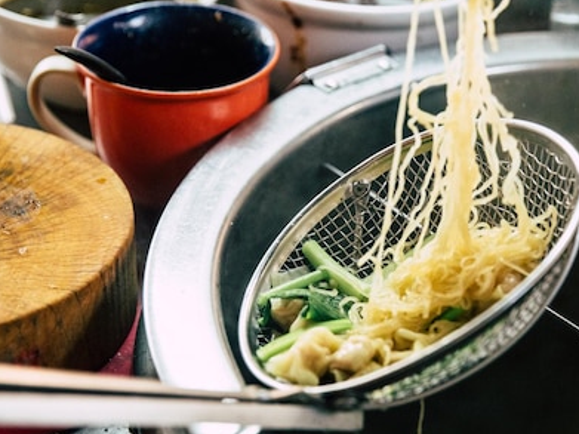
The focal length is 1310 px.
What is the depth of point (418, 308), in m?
0.677
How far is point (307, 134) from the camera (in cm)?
79.0
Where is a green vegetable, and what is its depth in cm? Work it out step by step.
Position in the image: (295, 335)
Opposite edges: (256, 354), (348, 319)
Apparent size = sqrt((348 - 256)^2 + (354 - 319)^2) = 98 px
True size ≈ 5.1 cm
Distance = focal length * true size / apparent size = 1310 * 5.1 / 98 = 68.2 cm
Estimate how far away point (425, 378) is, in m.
0.614
